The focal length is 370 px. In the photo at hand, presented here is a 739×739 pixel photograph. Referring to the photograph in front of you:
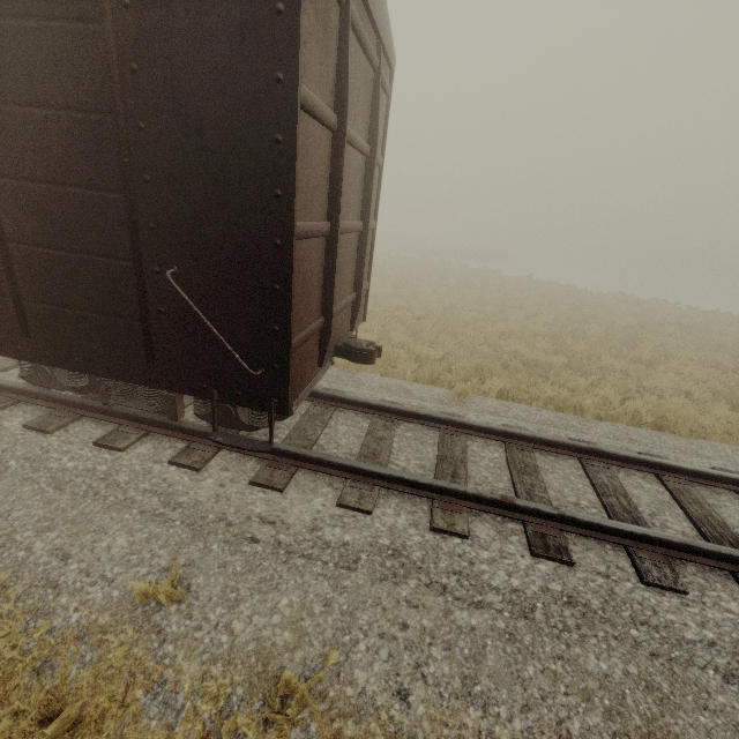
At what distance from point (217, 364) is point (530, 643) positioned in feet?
11.4

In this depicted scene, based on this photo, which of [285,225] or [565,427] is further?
[565,427]

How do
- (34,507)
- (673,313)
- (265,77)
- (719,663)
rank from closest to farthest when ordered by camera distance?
(265,77)
(719,663)
(34,507)
(673,313)

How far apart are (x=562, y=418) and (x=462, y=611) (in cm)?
459

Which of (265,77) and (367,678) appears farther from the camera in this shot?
(367,678)

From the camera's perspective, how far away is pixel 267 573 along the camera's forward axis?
3281 millimetres

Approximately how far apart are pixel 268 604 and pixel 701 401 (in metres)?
10.6

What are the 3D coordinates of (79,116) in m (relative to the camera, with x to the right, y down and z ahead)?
(-2.11, -1.84, 2.69)

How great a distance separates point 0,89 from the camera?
2730 millimetres

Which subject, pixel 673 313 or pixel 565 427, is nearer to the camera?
pixel 565 427

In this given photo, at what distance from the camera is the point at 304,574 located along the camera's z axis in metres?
3.31

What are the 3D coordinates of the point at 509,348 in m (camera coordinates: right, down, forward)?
(3.83, -0.58, 10.09)

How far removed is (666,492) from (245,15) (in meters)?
6.44

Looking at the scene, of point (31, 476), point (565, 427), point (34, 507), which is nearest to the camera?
point (34, 507)

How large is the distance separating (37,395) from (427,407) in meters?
5.53

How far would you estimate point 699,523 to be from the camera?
13.8 feet

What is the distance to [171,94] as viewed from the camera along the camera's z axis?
251 centimetres

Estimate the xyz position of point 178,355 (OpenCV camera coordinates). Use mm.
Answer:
(-1705, -129, 3297)

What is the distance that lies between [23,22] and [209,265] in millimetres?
1942

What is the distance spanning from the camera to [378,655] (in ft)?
9.14

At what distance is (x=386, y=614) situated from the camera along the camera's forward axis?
3061 millimetres

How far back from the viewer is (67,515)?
3.60 meters
